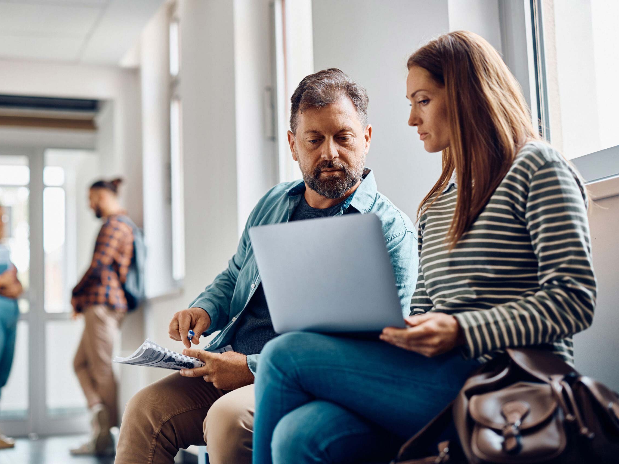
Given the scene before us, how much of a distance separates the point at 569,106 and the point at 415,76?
57 cm

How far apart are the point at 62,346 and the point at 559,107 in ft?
15.0

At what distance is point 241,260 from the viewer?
1944 mm

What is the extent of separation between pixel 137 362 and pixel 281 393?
1.52 ft

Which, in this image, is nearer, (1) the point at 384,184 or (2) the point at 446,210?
(2) the point at 446,210

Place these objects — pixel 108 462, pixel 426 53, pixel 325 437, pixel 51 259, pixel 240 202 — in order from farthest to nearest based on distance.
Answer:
pixel 51 259 > pixel 108 462 > pixel 240 202 > pixel 426 53 > pixel 325 437

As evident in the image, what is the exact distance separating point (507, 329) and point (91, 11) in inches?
144

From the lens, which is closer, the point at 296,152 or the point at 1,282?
the point at 296,152

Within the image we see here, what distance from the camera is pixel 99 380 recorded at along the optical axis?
4257 millimetres

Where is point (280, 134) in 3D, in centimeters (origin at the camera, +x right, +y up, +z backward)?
(-13, 44, -301)

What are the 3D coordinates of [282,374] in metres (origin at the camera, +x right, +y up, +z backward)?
(-0.05, -0.24, -1.14)

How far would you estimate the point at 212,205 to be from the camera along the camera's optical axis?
3.18 metres

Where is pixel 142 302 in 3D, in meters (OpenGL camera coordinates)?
(-1.13, -0.48, -4.55)

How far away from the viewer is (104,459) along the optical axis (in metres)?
3.94

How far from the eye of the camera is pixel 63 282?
539cm

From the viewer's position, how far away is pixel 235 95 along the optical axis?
296cm

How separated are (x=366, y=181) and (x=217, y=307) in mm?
530

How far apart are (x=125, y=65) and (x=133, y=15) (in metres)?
0.86

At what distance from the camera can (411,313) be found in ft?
4.57

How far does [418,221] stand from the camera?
57.2 inches

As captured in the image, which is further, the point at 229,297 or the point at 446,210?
the point at 229,297

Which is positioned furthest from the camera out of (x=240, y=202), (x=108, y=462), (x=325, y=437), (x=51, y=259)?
(x=51, y=259)

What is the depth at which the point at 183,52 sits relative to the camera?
378cm
